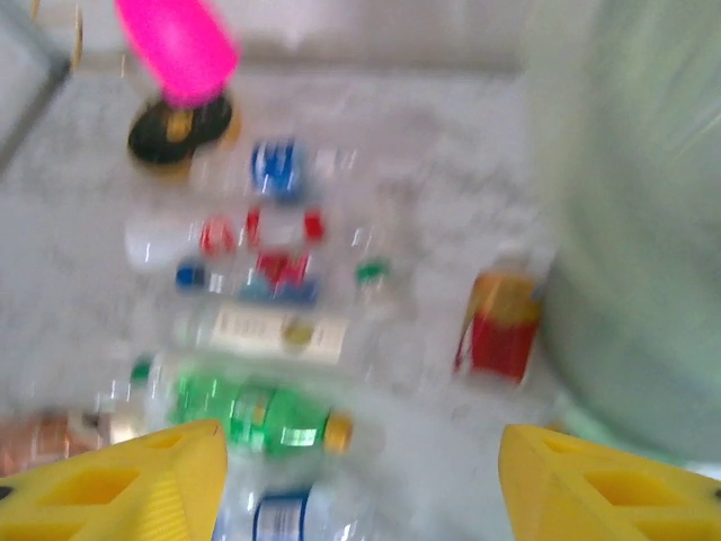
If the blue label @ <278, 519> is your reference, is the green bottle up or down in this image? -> Up
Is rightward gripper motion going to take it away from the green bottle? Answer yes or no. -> Yes
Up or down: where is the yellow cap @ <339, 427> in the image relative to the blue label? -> Up
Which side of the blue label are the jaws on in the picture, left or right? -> Right
